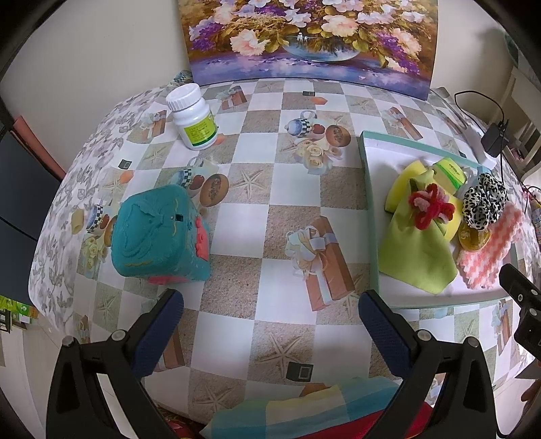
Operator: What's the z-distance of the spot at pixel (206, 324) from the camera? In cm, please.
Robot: Close to 20.0 cm.
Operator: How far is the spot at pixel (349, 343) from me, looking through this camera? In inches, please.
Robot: 7.0 in.
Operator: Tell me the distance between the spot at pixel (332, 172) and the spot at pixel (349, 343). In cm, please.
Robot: Around 21.1 cm, point to point.
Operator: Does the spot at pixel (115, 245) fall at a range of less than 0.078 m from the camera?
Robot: no
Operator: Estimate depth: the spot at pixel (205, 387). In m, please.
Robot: Its depth is about 0.170 m.
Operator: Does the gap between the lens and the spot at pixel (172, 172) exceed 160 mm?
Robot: yes
